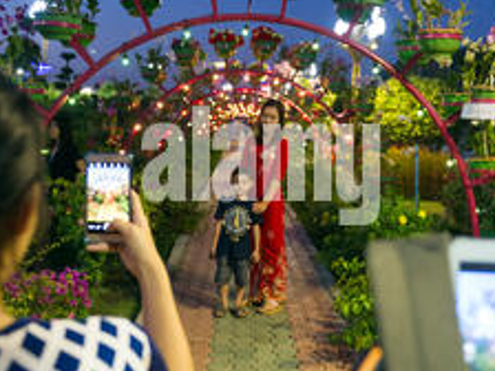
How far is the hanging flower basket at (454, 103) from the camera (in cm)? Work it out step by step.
Edges: (442, 97), (470, 97)
Actual size: about 17.4 cm
Size in pixels = 470 - 442 = 28 px
Focal length: about 680 px
Depth = focal length * actual size / size in pixels = 680 * 17.4 / 28 = 422.6 cm
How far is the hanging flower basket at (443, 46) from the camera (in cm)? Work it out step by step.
Edges: (418, 39), (463, 39)
Actual size: about 27.6 cm
Size in pixels = 463 - 418 = 45 px
Depth = focal length * actual size / size in pixels = 680 * 27.6 / 45 = 417.1 cm
